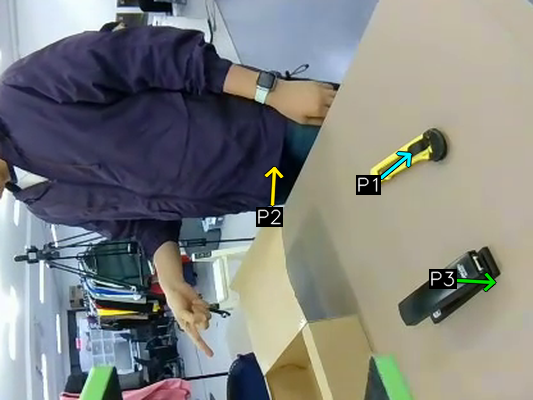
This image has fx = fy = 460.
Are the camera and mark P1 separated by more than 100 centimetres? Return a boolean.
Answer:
false
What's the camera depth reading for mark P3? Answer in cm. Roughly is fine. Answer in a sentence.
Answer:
From where the picture was taken, mark P3 is about 43 centimetres away.
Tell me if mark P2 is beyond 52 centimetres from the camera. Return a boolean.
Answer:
true
